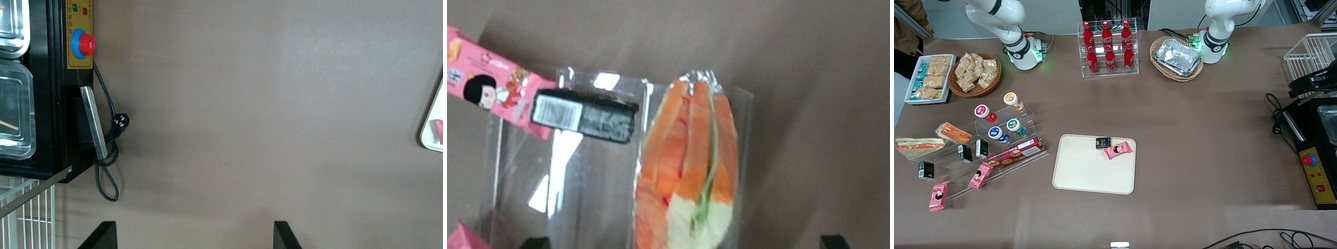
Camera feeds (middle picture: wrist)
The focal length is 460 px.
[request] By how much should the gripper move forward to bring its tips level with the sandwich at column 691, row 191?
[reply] 6.2 cm in the pointing direction.
